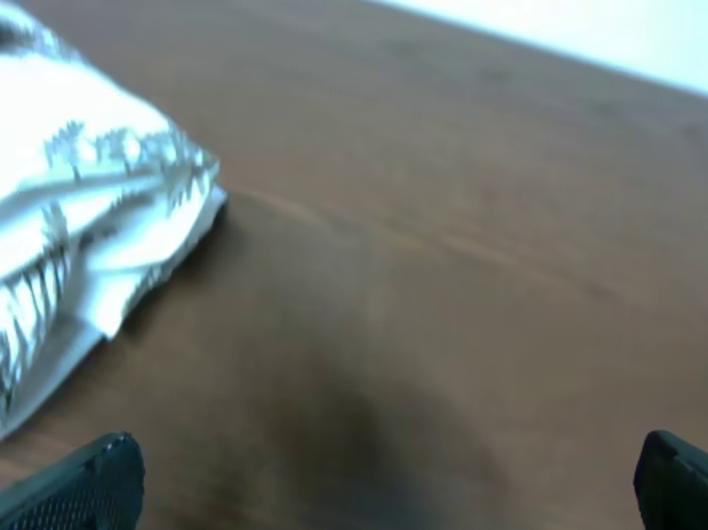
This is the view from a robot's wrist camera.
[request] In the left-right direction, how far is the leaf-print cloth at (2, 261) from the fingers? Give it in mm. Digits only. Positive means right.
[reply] -108
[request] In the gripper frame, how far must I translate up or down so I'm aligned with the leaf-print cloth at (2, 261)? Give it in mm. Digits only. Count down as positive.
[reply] -11
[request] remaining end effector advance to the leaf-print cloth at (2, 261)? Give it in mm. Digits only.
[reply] 63
